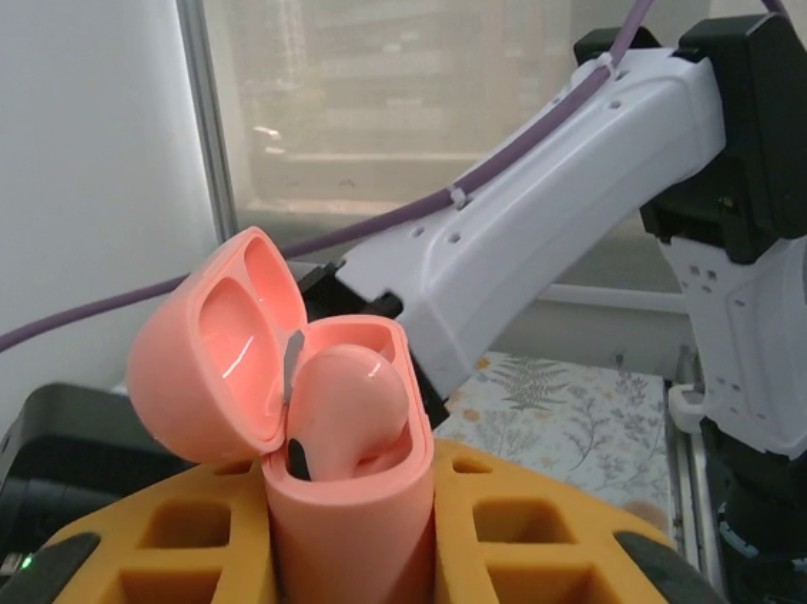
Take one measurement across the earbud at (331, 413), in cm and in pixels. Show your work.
Physical size ≈ 1.5 cm
Opposite edges: (287, 413), (407, 413)
Size in the image = 407 - 287 = 120 px
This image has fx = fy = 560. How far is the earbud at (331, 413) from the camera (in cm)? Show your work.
Depth = focal length × physical size / size in the image = 560 × 1.5 / 120 = 7.0 cm
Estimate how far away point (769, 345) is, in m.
0.336
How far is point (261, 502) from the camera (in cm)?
7.1
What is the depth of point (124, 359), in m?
0.873
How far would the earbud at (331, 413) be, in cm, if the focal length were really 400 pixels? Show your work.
Depth = focal length × physical size / size in the image = 400 × 1.5 / 120 = 5.0 cm
